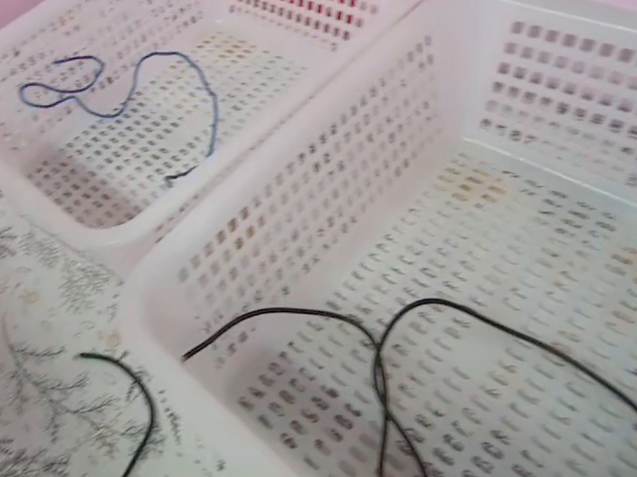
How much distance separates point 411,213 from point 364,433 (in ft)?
0.524

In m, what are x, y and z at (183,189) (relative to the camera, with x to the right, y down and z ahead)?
(-0.079, -0.027, 0.349)

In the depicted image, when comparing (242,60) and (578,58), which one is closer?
(578,58)

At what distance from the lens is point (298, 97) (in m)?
0.393

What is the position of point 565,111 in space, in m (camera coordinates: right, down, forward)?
(0.155, -0.082, 0.475)

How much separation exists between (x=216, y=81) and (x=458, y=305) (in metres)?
0.293

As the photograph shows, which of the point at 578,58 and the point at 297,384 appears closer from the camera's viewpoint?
the point at 297,384

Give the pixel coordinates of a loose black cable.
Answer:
[380,378]

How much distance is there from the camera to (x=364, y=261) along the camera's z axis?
1.455ft

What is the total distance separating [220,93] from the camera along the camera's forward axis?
1.834 feet

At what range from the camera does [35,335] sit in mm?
404

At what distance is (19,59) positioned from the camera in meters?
0.471

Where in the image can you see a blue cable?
[214, 107]

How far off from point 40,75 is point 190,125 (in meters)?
0.142

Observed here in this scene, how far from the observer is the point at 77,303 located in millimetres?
421

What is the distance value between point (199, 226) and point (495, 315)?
0.192 meters

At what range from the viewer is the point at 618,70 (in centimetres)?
44.3

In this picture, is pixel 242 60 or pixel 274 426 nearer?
pixel 274 426

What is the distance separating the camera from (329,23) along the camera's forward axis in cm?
56.2
